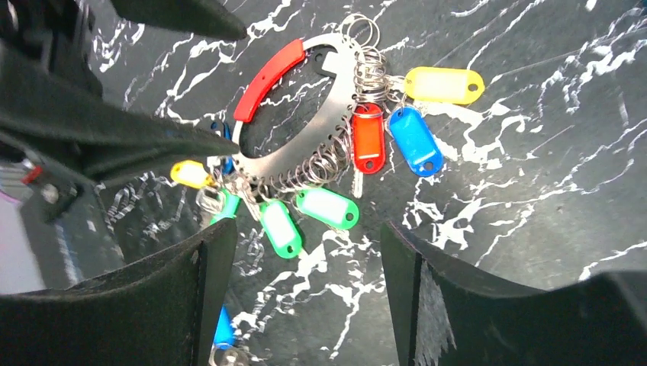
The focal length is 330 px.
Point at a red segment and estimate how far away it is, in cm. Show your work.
Pixel: (291, 55)
Edges: (235, 119), (301, 41)
Size in pixels = √((301 - 235)² + (119 - 41)²) = 102 px
True size ≈ 8.1 cm
Depth = focal length × true size / size in pixels = 330 × 8.1 / 102 = 26.2 cm
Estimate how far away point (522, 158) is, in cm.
19.5
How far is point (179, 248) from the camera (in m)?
0.105
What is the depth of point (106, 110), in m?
0.134
